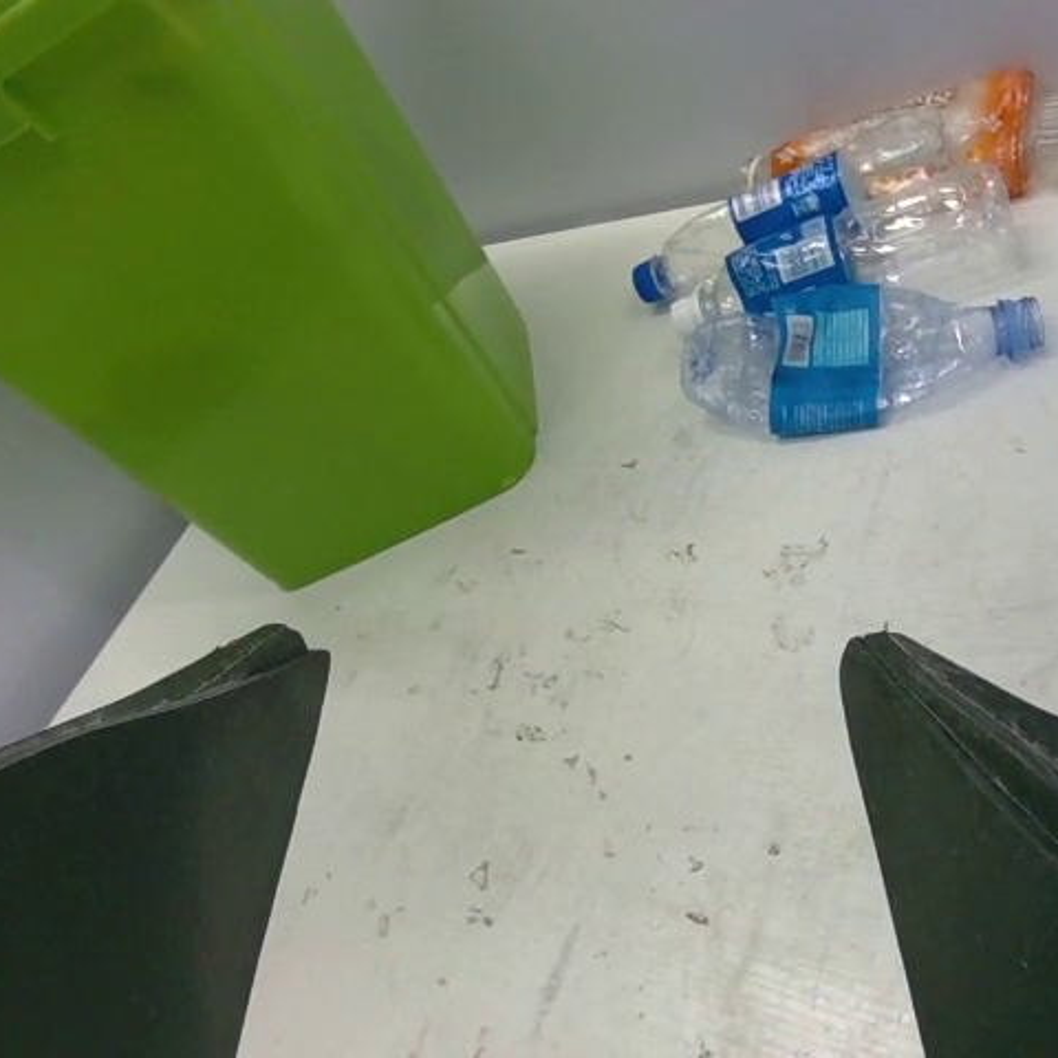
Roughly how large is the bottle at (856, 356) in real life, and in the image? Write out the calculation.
Actual size ≈ 20.6 cm
Opposite edges: (681, 377), (1042, 335)
Size in pixels = √((1042 - 681)² + (377 - 335)²) = 363 px
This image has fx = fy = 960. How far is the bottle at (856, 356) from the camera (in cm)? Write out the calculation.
Depth = focal length × actual size / size in pixels = 960 × 20.6 / 363 = 54.5 cm
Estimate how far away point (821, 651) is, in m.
0.472
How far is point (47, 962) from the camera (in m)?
0.076
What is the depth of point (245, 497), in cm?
64.2
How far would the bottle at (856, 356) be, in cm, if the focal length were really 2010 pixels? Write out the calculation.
Depth = focal length × actual size / size in pixels = 2010 × 20.6 / 363 = 114.1 cm
